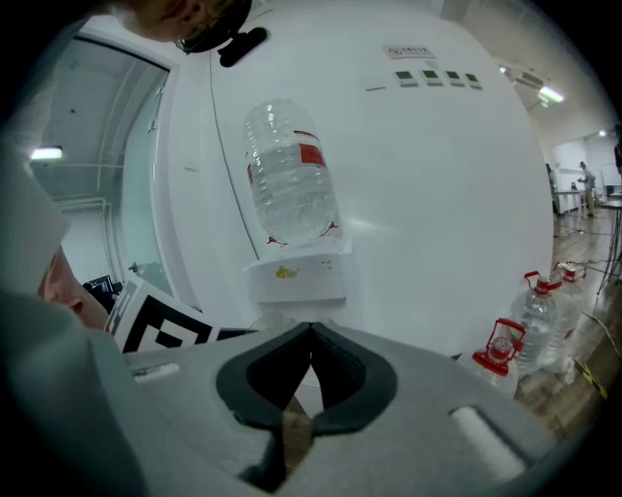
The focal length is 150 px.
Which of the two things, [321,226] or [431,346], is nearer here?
[321,226]

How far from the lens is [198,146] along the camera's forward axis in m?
0.686

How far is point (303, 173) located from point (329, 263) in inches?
9.37

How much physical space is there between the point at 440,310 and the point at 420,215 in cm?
42.8

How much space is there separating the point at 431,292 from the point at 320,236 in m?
0.528

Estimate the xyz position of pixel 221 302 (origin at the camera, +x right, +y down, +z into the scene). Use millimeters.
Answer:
(-515, 307, 724)

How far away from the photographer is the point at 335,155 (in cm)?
52.1

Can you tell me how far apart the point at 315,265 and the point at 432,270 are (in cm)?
51.0

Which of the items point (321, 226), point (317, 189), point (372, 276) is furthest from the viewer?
point (372, 276)

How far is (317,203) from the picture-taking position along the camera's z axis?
383 millimetres

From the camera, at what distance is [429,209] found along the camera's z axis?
1.502 ft

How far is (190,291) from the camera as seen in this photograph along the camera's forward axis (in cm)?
58.5

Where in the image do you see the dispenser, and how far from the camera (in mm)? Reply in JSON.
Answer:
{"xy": [294, 275], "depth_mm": 329}

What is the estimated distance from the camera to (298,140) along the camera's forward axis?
33.7 cm

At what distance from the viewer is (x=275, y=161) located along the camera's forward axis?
0.343m

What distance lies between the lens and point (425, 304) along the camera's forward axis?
1.679ft

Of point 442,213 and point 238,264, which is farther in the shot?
point 238,264

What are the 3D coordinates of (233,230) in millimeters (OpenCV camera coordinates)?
(-406, -91, 703)
